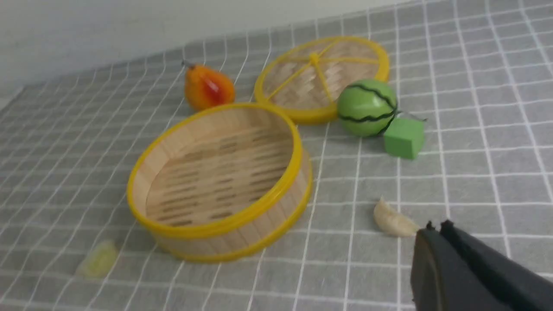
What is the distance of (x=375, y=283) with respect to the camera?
0.376m

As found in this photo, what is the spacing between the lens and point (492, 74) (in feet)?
1.768

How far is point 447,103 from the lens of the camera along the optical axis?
0.523 meters

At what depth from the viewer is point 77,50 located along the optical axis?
94.4cm

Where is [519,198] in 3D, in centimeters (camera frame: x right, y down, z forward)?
(23.5, 3.5, 39.6)

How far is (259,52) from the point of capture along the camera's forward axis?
77.9cm

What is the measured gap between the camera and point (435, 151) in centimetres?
47.0

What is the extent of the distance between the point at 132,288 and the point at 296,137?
26.0 cm

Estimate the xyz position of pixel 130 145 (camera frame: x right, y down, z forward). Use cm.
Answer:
(-27.0, -3.1, 69.1)

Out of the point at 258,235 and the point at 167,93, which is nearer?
the point at 258,235

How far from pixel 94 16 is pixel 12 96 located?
14.91 inches

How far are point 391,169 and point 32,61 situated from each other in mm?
964

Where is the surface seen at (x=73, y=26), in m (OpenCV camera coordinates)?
(-0.482, -0.312, 0.898)

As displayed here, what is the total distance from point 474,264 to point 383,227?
0.328 metres

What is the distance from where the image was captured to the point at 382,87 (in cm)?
48.3

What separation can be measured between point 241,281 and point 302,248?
75 mm

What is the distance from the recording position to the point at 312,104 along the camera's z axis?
22.83 inches

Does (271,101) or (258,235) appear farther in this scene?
(271,101)

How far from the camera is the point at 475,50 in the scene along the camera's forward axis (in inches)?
23.17

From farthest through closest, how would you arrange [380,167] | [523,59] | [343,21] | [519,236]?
[343,21] > [523,59] > [380,167] > [519,236]

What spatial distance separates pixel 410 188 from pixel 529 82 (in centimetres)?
22.8

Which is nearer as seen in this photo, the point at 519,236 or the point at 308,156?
the point at 519,236

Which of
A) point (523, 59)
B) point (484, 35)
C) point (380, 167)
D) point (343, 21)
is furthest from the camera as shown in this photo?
point (343, 21)
